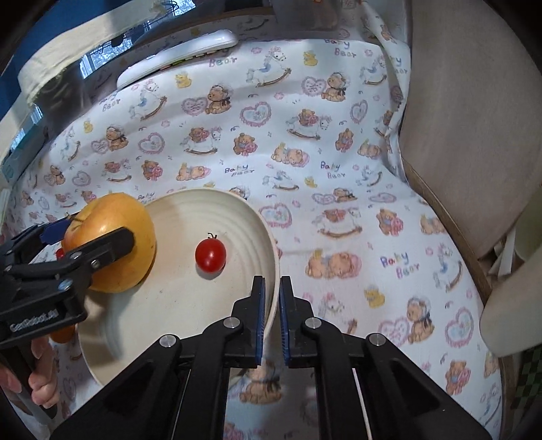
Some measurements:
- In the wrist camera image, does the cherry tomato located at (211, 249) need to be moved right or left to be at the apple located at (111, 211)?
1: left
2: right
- 1: left
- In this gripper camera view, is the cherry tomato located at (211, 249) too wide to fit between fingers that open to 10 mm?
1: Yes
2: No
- 1: Yes
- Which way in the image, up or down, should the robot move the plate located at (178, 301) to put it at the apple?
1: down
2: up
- 2: up
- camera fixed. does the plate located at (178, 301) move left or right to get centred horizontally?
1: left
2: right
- 2: right
